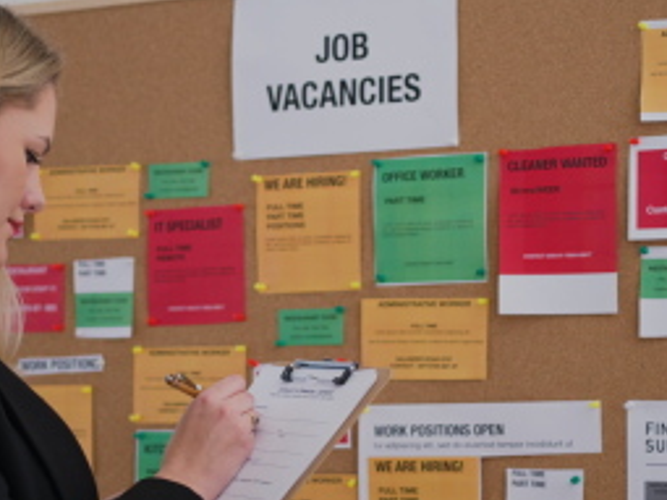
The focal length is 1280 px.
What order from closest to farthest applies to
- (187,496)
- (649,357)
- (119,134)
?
(187,496), (649,357), (119,134)

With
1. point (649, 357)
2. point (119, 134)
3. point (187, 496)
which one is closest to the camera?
point (187, 496)

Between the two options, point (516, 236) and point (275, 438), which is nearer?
point (275, 438)

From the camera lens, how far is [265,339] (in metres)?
2.01

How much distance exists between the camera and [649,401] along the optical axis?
180 cm

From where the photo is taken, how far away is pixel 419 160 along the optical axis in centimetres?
194

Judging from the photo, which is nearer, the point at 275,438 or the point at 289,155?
the point at 275,438

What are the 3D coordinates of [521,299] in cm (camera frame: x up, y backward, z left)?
(-7, -187, -27)

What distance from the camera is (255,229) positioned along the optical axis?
6.67 ft

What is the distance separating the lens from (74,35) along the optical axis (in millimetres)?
2170

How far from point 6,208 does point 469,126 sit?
0.93 metres

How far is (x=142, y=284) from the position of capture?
6.86ft

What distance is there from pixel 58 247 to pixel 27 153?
0.99 m

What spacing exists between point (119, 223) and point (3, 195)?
97 centimetres

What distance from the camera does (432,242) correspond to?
1.93m

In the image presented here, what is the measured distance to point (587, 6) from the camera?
187 centimetres

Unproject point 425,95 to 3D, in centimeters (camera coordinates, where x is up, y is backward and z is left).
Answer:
(23, -195, -14)

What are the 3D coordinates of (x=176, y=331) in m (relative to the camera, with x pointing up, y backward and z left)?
(-0.13, -2.06, 0.25)

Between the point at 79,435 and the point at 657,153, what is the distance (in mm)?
1020

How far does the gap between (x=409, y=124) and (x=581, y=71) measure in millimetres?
267

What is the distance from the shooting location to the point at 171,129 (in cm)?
209

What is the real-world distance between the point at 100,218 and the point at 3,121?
0.99 meters
